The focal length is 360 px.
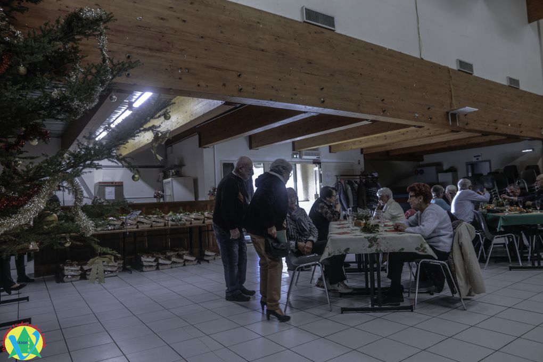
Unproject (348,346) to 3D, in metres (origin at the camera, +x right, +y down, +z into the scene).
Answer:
(0.60, 1.29, 2.78)

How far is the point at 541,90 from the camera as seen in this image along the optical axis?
9836mm

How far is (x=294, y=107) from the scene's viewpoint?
4918 mm

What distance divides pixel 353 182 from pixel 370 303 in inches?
296

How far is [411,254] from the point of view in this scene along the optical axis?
3.63 m

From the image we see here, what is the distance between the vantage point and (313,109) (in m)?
5.12

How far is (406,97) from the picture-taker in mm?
6344

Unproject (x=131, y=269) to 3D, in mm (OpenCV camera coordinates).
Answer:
(-2595, 1630, 6586)

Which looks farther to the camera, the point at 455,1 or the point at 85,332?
the point at 455,1

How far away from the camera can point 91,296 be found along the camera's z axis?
481 centimetres

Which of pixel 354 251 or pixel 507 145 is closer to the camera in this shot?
pixel 354 251

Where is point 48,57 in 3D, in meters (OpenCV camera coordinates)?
(-1.14, -0.64, 1.83)

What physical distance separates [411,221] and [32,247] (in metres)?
3.73

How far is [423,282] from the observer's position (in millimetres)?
4504

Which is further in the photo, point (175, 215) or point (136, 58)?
point (175, 215)

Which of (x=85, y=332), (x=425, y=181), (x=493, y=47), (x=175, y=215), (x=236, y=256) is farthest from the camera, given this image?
(x=425, y=181)

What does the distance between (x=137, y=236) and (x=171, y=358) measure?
467cm

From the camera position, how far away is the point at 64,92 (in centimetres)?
165

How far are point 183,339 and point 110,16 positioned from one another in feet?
8.42

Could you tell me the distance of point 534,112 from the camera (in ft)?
31.0

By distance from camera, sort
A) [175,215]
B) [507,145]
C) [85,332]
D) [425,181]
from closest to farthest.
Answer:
[85,332] → [175,215] → [507,145] → [425,181]

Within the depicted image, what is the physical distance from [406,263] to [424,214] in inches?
102

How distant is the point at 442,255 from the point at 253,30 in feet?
11.3
